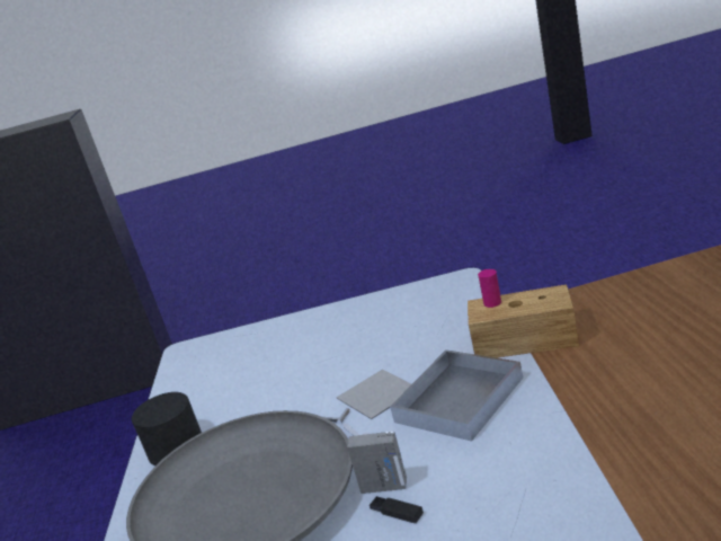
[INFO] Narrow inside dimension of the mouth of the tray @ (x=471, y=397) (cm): 8.2
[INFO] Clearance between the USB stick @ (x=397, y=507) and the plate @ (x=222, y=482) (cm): 2.3
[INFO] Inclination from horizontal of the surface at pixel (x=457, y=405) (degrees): 0
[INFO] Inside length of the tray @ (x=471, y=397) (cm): 10.0
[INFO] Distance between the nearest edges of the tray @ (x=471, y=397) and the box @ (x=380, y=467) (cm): 6.4
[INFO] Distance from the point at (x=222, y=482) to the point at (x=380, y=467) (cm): 16.9
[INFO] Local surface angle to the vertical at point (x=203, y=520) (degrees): 90
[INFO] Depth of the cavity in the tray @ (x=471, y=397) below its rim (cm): 1.6
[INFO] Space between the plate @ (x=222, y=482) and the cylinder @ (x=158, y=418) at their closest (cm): 0.7
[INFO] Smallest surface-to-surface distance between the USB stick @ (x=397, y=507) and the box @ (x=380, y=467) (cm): 1.1
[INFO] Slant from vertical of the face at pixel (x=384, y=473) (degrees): 0
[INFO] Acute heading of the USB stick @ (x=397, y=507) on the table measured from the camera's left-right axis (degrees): 34
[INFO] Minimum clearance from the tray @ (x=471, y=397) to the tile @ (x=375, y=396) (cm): 0.7
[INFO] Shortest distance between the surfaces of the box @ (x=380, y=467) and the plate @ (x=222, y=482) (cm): 0.4
